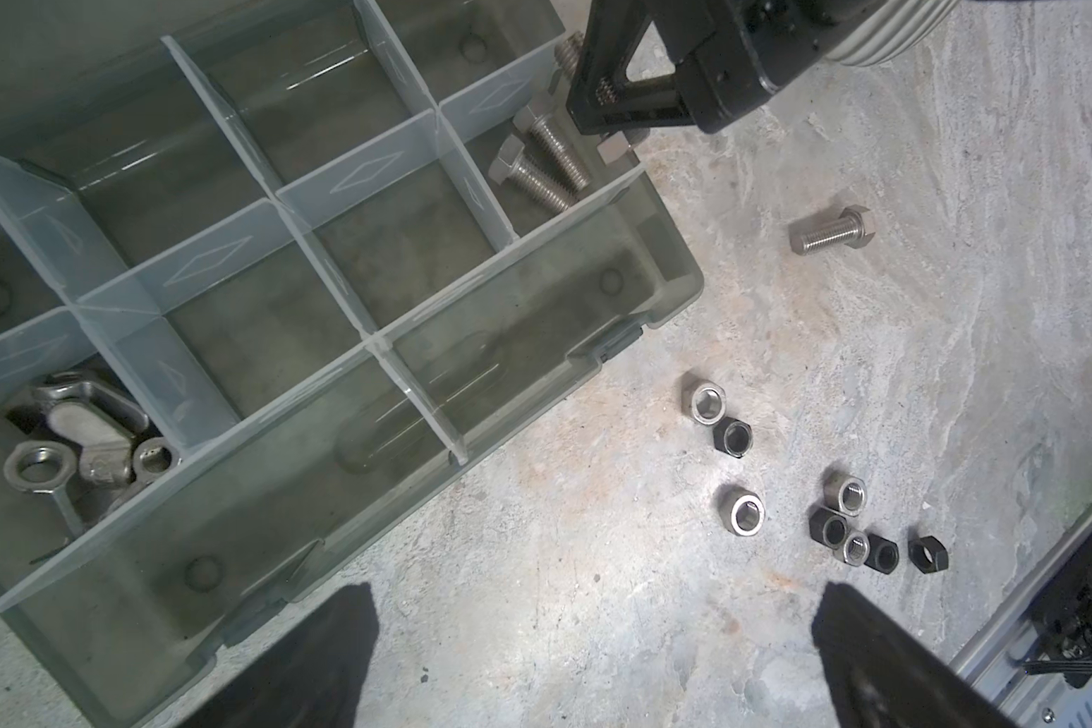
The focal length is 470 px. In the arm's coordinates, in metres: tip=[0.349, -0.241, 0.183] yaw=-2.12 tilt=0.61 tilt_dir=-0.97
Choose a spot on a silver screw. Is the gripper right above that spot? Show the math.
Silver screw: pixel (852, 228)
Where the gripper would land: (504, 460)
Offset right in the picture: about 0.228 m
Offset up in the picture: about 0.136 m
Picture right, in the arm's axes = (cos(yaw), sin(yaw)) = (cos(-2.12), sin(-2.12)) = (-0.522, -0.853)
Picture up, in the arm's axes = (-sin(yaw), cos(yaw)) = (0.853, -0.522)
Move = offset right * picture right + offset up * picture up = 0.228 * (-0.522, -0.853) + 0.136 * (0.853, -0.522) = (-0.003, -0.265) m
New position = tip + move = (0.349, -0.241) + (-0.003, -0.265) = (0.346, -0.506) m
Distance to move = sqrt((-0.003)^2 + (-0.265)^2) = 0.265 m
Lined up (within 0.02 m)? 0.265 >= 0.02, so no
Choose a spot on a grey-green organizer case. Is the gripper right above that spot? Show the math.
Grey-green organizer case: pixel (245, 226)
Where the gripper would land: (504, 460)
Offset right in the picture: about -0.109 m
Offset up in the picture: about 0.099 m
Picture right, in the arm's axes = (cos(yaw), sin(yaw)) = (cos(-2.12), sin(-2.12)) = (-0.522, -0.853)
Picture up, in the arm's axes = (-sin(yaw), cos(yaw)) = (0.853, -0.522)
Move = offset right * picture right + offset up * picture up = -0.109 * (-0.522, -0.853) + 0.099 * (0.853, -0.522) = (0.141, 0.041) m
New position = tip + move = (0.349, -0.241) + (0.141, 0.041) = (0.490, -0.200) m
Distance to move = sqrt(0.141^2 + 0.041^2) = 0.147 m
Lined up (within 0.02 m)? 0.147 >= 0.02, so no
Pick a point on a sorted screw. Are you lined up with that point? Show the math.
Sorted screw: pixel (537, 123)
Where the gripper would land: (504, 460)
Offset right in the picture: about 0.013 m
Offset up in the picture: about 0.173 m
Picture right, in the arm's axes = (cos(yaw), sin(yaw)) = (cos(-2.12), sin(-2.12)) = (-0.522, -0.853)
Picture up, in the arm's axes = (-sin(yaw), cos(yaw)) = (0.853, -0.522)
Move = offset right * picture right + offset up * picture up = 0.013 * (-0.522, -0.853) + 0.173 * (0.853, -0.522) = (0.141, -0.101) m
New position = tip + move = (0.349, -0.241) + (0.141, -0.101) = (0.490, -0.342) m
Distance to move = sqrt(0.141^2 + (-0.101)^2) = 0.173 m
Lined up (within 0.02 m)? 0.173 >= 0.02, so no
